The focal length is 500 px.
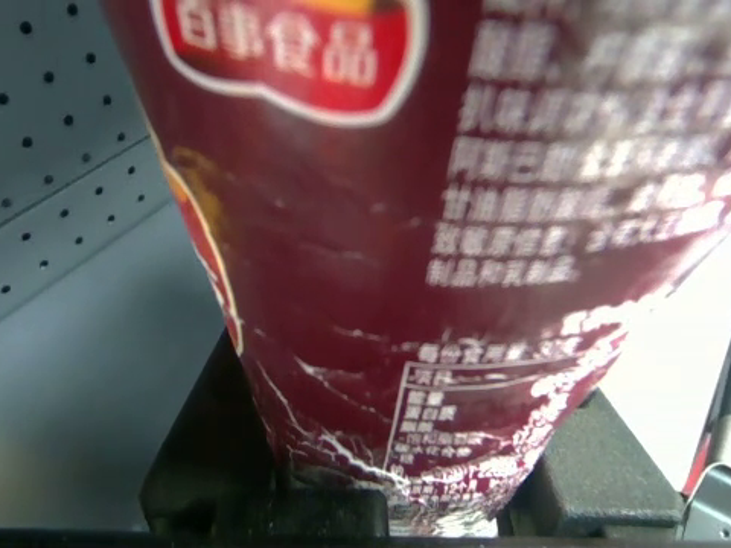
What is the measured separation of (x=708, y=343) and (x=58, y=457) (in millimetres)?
533

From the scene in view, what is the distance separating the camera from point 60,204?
27.8 cm

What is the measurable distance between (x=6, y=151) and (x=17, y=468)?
0.507 ft

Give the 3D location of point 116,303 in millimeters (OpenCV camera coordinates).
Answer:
(-146, 17, 282)

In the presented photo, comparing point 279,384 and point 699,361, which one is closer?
point 279,384

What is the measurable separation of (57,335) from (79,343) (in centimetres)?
1.5

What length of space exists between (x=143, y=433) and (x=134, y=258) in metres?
0.118

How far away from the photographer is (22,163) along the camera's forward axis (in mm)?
249

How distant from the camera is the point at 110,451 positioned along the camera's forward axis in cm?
23.1

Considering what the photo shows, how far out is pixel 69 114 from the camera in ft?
0.858

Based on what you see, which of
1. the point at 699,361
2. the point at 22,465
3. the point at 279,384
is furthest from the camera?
the point at 699,361

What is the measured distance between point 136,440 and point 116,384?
0.109 ft

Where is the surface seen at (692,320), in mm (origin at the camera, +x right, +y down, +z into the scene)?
(316, 45, 497)

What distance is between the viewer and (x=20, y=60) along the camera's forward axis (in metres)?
0.227

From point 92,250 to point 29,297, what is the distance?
0.047 m

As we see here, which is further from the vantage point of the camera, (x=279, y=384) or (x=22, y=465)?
(x=22, y=465)

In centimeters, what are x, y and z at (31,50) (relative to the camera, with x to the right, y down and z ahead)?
(-16.0, -10.7, 22.9)

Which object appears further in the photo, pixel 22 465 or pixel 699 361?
pixel 699 361

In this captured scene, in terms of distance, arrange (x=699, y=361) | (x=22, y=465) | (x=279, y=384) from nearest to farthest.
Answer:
1. (x=279, y=384)
2. (x=22, y=465)
3. (x=699, y=361)

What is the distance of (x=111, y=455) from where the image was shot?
0.755ft

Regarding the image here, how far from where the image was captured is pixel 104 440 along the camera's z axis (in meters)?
0.233

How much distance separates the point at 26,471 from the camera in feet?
0.718

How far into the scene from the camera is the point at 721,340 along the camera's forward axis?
1.587ft
